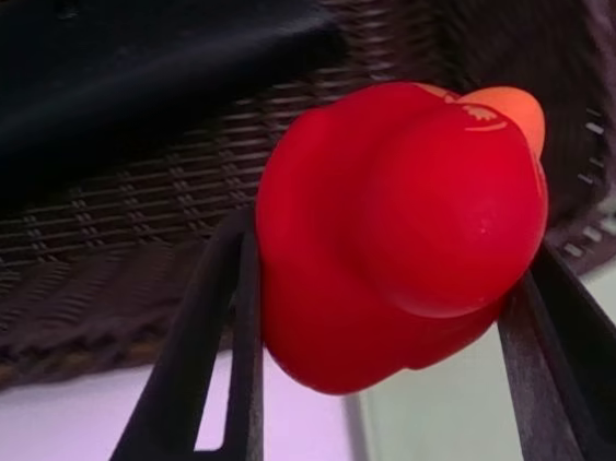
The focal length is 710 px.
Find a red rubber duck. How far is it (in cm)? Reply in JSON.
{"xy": [404, 184], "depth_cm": 9.7}
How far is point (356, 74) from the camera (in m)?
0.288
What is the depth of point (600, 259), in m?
0.187
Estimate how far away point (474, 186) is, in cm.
9.4
